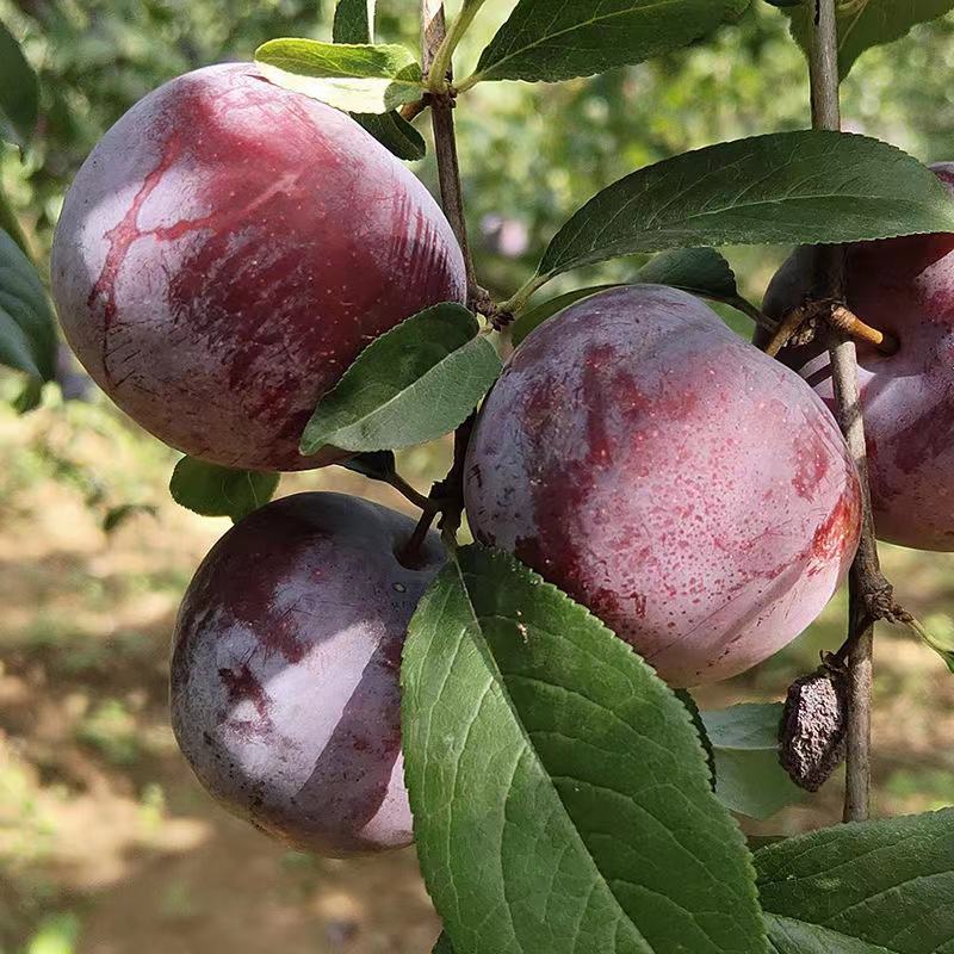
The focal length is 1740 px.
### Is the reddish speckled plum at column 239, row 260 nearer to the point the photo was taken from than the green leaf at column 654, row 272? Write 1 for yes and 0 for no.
1

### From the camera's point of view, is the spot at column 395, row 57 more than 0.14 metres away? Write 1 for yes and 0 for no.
1

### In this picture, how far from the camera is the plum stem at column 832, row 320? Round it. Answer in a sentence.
The image puts the plum stem at column 832, row 320 at a depth of 0.27 metres.

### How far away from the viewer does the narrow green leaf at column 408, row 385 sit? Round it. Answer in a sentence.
The distance from the camera to the narrow green leaf at column 408, row 385 is 0.24 metres.

